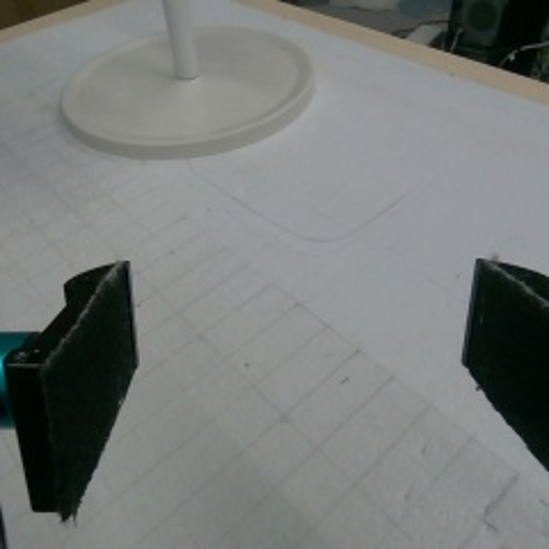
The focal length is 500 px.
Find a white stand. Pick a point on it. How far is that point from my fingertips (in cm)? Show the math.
Where the fingertips would meet: at (289, 302), depth ≈ 11.2 cm
White stand: at (156, 104), depth ≈ 38.3 cm
Ahead = object depth − fingertip depth = 38.3 − 11.2 = 27.1 cm
Right of the fingertips ≈ -8.1 cm
Down from the fingertips ≈ -13.7 cm
Distance = √(ahead² + right² + down²) = √(27.1² + (-8.1)² + (-13.7)²) = 31.4 cm
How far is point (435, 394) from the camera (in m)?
0.210
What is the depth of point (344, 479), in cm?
18.9
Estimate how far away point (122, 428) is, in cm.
21.0
